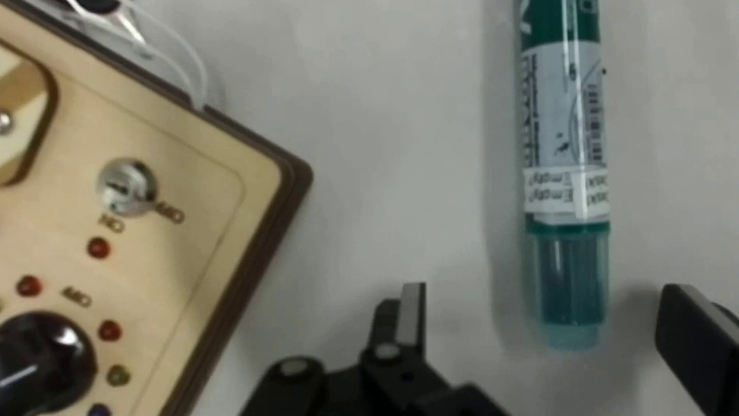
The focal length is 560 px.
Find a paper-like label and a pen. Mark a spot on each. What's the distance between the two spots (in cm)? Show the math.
Paper-like label: pixel (551, 111), depth ≈ 14.6 cm
Pen: pixel (560, 13), depth ≈ 14.3 cm
Offset across the image ≈ 2.4 cm
Depth offset = 14.6 − 14.3 = 0.3 cm
Distance = √(offset across the image² + depth offset²) = √(2.4² + 0.3²) = 2.4 cm
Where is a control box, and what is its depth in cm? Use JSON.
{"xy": [165, 293], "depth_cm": 14.8}
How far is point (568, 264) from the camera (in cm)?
15.1
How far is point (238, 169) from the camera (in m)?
0.145
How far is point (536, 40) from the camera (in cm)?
14.6
